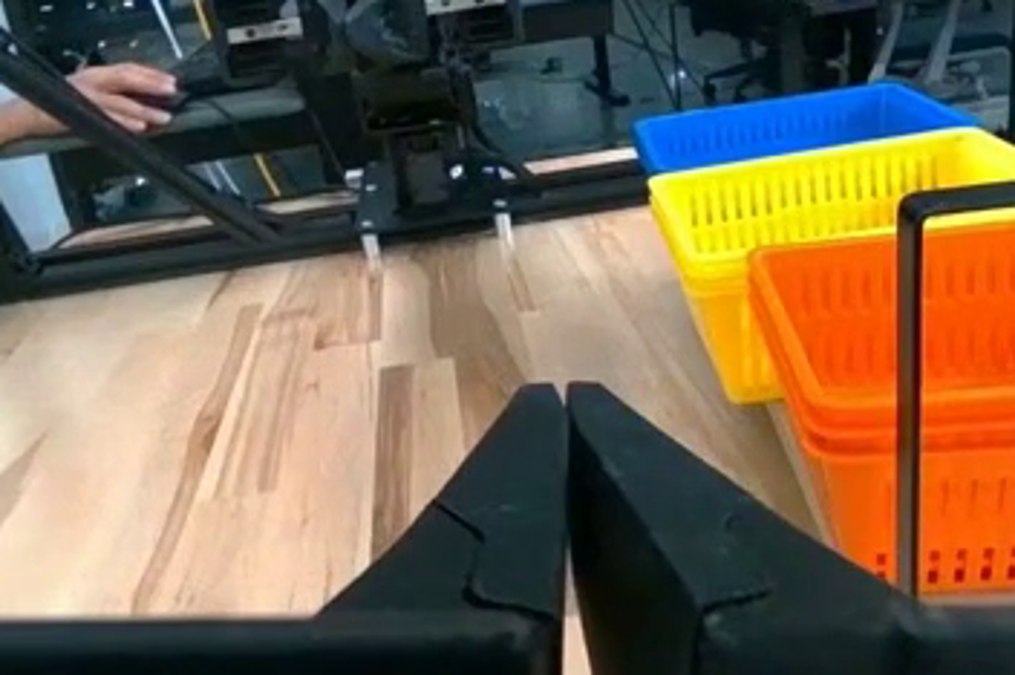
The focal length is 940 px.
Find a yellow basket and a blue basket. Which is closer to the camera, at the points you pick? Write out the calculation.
Yellow basket: at (811, 197), depth ~ 45.0 cm
Blue basket: at (860, 113), depth ~ 53.4 cm
Comparison: 45.0 < 53.4
Closer: yellow basket
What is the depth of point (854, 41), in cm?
257.6
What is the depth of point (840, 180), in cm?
44.8
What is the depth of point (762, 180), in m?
0.447
